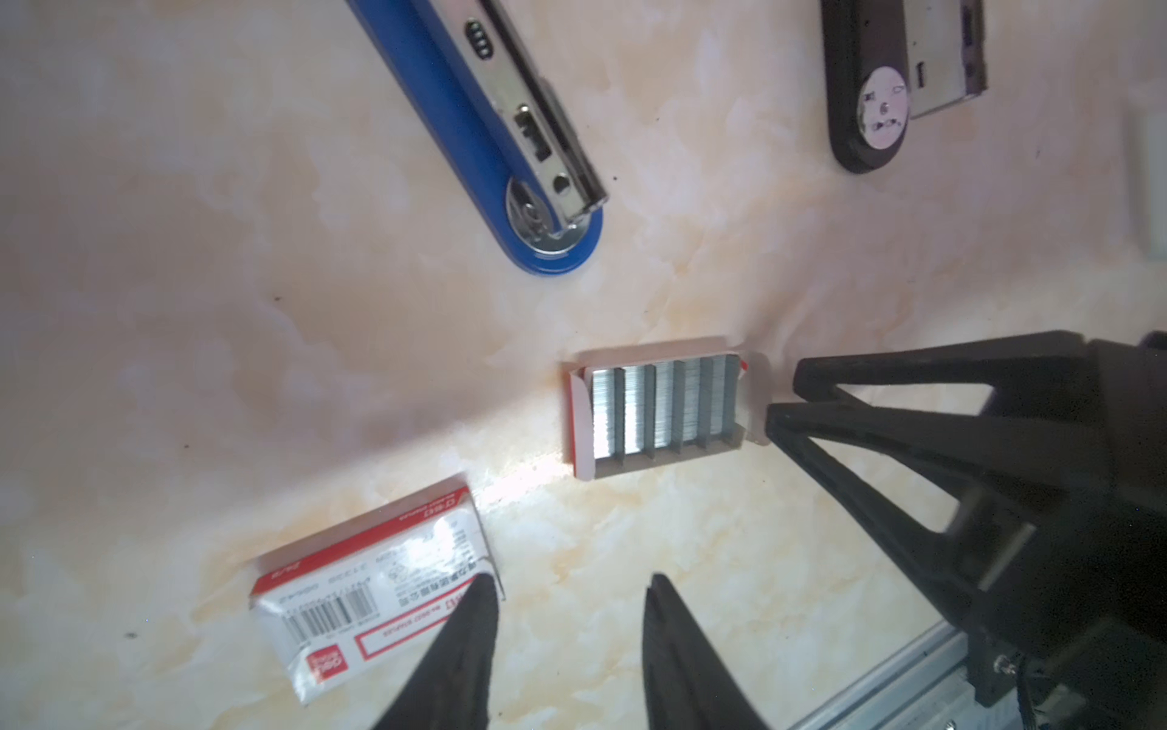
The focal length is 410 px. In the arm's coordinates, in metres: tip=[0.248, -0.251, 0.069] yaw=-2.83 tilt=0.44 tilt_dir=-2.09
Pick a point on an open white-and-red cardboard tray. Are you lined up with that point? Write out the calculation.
Open white-and-red cardboard tray: pixel (578, 429)
Going straight down, the gripper lands at: (509, 482)
Offset right in the image ≈ 0.025 m
Offset up in the image ≈ 0.017 m
Image right, in the arm's axes = (cos(yaw), sin(yaw)) = (cos(-2.83), sin(-2.83)) = (-0.952, -0.307)
Image up, in the arm's axes = (-sin(yaw), cos(yaw)) = (0.307, -0.952)
Move = offset right × image right + offset up × image up = 0.025 × (-0.952, -0.307) + 0.017 × (0.307, -0.952) = (-0.019, -0.024) m
Goal = tip + move = (0.248, -0.251) + (-0.019, -0.024) = (0.229, -0.275) m
Length of the move = √((-0.019)² + (-0.024)²) = 0.031 m
Lined up (within 0.02 m)? 0.031 ≥ 0.02, so no
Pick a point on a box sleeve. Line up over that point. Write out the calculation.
Box sleeve: pixel (378, 594)
Going straight down, the gripper lands at: (509, 482)
Offset right in the image ≈ -0.045 m
Offset up in the image ≈ -0.025 m
Image right, in the arm's axes = (cos(yaw), sin(yaw)) = (cos(-2.83), sin(-2.83)) = (-0.952, -0.307)
Image up, in the arm's axes = (-sin(yaw), cos(yaw)) = (0.307, -0.952)
Move = offset right × image right + offset up × image up = -0.045 × (-0.952, -0.307) + (-0.025) × (0.307, -0.952) = (0.035, 0.038) m
Goal = tip + move = (0.248, -0.251) + (0.035, 0.038) = (0.283, -0.213) m
Length of the move = √(0.035² + 0.038²) = 0.052 m
Already lined up (within 0.02 m)? 0.052 ≥ 0.02, so no
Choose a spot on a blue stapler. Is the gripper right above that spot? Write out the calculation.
Blue stapler: pixel (493, 126)
Going straight down, the gripper lands at: (509, 482)
Offset right in the image ≈ -0.006 m
Offset up in the image ≈ 0.106 m
Image right, in the arm's axes = (cos(yaw), sin(yaw)) = (cos(-2.83), sin(-2.83)) = (-0.952, -0.307)
Image up, in the arm's axes = (-sin(yaw), cos(yaw)) = (0.307, -0.952)
Move = offset right × image right + offset up × image up = -0.006 × (-0.952, -0.307) + 0.106 × (0.307, -0.952) = (0.038, -0.099) m
Goal = tip + move = (0.248, -0.251) + (0.038, -0.099) = (0.286, -0.350) m
Length of the move = √(0.038² + (-0.099)²) = 0.106 m
Lined up (within 0.02 m)? 0.106 ≥ 0.02, so no
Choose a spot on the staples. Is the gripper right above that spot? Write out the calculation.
Staples: pixel (663, 411)
Going straight down, the gripper lands at: (509, 482)
Offset right in the image ≈ 0.063 m
Offset up in the image ≈ 0.020 m
Image right, in the arm's axes = (cos(yaw), sin(yaw)) = (cos(-2.83), sin(-2.83)) = (-0.952, -0.307)
Image up, in the arm's axes = (-sin(yaw), cos(yaw)) = (0.307, -0.952)
Move = offset right × image right + offset up × image up = 0.063 × (-0.952, -0.307) + 0.020 × (0.307, -0.952) = (-0.054, -0.038) m
Goal = tip + move = (0.248, -0.251) + (-0.054, -0.038) = (0.194, -0.289) m
Length of the move = √((-0.054)² + (-0.038)²) = 0.066 m
Lined up (within 0.02 m)? 0.066 ≥ 0.02, so no
